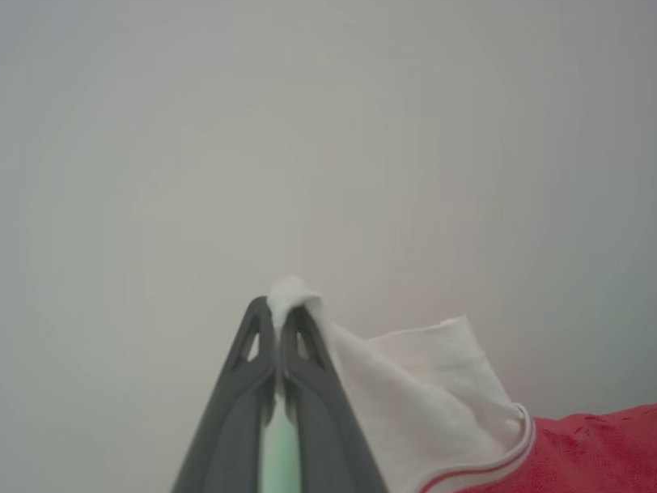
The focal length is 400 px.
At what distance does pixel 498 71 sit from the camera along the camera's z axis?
0.260 meters

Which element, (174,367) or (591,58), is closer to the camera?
(174,367)

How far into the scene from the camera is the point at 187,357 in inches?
7.97

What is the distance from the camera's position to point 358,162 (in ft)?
0.824

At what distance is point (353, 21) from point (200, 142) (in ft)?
0.437

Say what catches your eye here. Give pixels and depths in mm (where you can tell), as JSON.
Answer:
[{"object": "plain pale wall", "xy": [91, 164], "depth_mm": 235}, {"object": "garment", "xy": [616, 473]}]

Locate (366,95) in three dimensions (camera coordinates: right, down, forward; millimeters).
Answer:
(25, -98, 264)

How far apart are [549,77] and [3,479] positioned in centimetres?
38.0

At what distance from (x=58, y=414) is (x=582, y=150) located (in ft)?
1.122

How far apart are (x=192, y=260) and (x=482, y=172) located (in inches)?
7.04

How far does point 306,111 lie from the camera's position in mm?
262

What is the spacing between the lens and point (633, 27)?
27.0 cm

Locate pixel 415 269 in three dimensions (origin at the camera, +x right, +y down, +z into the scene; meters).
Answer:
(0.051, 0.014, 0.243)

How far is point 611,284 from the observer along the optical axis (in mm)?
308

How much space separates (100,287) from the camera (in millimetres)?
204

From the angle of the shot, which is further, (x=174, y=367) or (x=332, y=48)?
(x=332, y=48)

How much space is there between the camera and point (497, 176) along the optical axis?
0.252m
